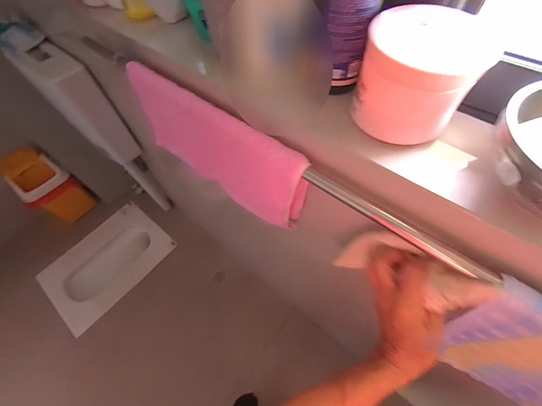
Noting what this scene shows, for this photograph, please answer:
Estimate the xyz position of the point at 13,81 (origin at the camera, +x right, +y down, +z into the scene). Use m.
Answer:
(-1.148, -0.543, 1.121)

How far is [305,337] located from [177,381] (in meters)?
0.693

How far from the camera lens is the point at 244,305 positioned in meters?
1.403

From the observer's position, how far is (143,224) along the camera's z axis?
4.836 feet

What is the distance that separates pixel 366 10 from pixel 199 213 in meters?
1.297

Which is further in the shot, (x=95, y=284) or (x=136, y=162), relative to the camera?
(x=95, y=284)

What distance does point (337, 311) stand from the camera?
1430mm

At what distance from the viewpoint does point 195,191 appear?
4.551 feet

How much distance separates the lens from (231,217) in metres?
1.420

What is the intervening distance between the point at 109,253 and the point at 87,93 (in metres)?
0.989

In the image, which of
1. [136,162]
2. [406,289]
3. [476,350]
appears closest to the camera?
[406,289]

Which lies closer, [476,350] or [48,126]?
[476,350]

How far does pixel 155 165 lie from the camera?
126.4 centimetres

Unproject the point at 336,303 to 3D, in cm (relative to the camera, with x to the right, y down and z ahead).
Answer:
(37.2, 57.6, 143.9)

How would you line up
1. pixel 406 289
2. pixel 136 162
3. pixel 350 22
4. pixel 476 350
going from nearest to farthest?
pixel 350 22 → pixel 406 289 → pixel 476 350 → pixel 136 162

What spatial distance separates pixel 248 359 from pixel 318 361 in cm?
38.0

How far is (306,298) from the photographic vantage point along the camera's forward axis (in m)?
1.468

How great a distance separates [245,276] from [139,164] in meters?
0.805

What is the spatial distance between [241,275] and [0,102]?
133.9cm

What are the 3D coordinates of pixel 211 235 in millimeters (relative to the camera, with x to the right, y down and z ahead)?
(-329, 178, 1393)

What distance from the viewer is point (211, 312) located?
133.0cm

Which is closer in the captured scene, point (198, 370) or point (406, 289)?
point (406, 289)

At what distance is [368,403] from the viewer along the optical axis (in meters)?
0.269
